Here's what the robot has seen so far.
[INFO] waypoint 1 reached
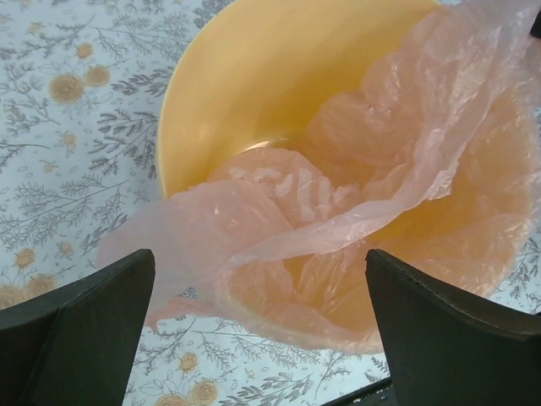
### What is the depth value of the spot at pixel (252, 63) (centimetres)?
26.6 cm.

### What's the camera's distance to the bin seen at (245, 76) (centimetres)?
27.0 cm.

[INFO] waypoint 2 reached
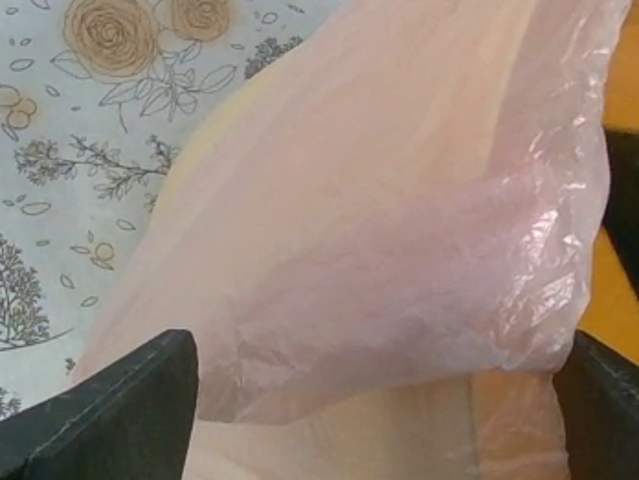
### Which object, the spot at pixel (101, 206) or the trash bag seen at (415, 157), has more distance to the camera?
The spot at pixel (101, 206).

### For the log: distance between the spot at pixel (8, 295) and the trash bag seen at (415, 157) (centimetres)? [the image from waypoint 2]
24.3 cm.

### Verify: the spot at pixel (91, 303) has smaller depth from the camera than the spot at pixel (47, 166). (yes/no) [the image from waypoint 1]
Yes.

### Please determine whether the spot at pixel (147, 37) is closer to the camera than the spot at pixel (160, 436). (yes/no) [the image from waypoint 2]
No.

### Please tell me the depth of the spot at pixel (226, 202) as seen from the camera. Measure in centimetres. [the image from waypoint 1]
21.3 cm.

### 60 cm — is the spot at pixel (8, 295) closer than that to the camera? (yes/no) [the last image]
Yes.

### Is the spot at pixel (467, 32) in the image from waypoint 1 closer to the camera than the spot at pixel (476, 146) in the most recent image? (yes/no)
No.

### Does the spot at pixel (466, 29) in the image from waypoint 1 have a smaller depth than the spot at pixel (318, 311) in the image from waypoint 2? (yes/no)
No.

